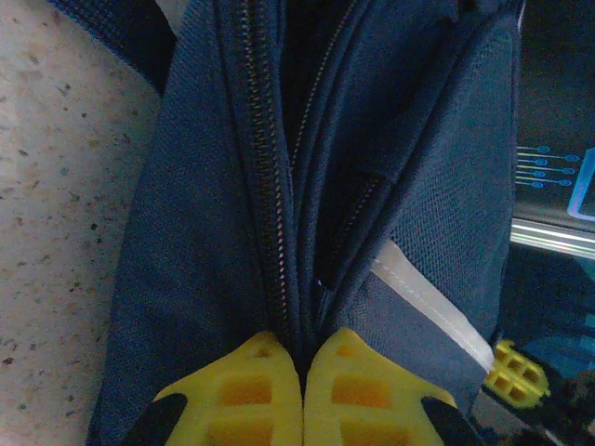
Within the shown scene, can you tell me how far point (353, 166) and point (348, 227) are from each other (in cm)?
1.7

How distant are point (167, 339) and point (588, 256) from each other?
88.3 cm

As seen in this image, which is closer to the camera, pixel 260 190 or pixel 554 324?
pixel 260 190

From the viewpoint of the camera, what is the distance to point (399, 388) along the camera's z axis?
65mm

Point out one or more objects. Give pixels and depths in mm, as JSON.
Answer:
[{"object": "zipper", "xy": [265, 186], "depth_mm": 80}]

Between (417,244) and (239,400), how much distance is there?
6.9 cm

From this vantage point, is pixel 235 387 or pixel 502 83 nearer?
pixel 235 387

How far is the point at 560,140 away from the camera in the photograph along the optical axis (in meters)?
0.532

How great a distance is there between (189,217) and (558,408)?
30.2 centimetres

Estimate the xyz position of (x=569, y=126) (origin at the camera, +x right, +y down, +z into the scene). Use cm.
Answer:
(38.2, -13.4, 50.2)

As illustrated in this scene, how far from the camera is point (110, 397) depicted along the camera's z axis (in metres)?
0.109

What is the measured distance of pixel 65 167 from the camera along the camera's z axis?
0.107 meters

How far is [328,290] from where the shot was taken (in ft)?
0.299

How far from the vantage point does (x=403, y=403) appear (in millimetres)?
60

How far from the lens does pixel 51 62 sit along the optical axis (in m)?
0.099

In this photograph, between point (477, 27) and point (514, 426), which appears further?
point (514, 426)

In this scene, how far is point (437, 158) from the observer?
0.342ft

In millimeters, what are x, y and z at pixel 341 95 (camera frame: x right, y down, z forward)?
(11, -31, 88)
